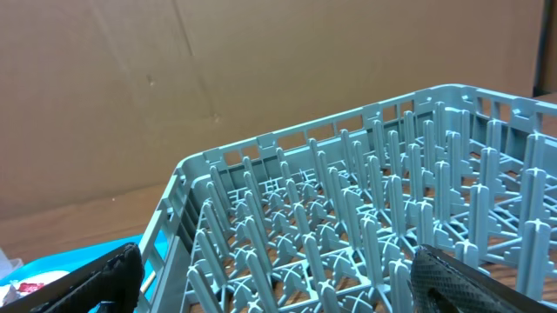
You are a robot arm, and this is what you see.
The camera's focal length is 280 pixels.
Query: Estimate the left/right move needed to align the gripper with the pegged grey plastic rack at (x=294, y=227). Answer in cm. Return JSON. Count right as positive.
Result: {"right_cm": 2.3}
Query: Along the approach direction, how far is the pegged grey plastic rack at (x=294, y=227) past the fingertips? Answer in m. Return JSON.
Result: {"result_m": 0.228}
